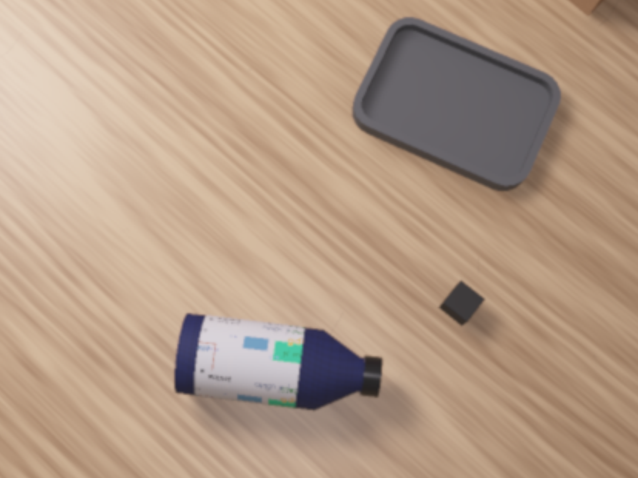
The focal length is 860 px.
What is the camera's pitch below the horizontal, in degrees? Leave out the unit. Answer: 76
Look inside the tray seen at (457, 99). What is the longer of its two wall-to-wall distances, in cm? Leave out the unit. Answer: 14.0
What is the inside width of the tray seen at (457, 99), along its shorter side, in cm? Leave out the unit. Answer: 9.2
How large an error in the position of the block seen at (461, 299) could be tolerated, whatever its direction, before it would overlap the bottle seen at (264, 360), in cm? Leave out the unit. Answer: 6.4
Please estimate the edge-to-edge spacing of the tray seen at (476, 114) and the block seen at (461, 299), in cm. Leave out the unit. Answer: 8.6
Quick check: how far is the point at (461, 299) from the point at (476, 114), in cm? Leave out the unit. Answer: 16.0
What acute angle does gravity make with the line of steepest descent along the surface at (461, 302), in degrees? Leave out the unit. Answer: 89
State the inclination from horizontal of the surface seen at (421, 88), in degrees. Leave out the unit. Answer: 0
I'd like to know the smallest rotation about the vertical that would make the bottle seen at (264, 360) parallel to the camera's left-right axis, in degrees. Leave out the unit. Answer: 7
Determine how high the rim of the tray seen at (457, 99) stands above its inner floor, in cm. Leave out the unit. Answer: 1.0
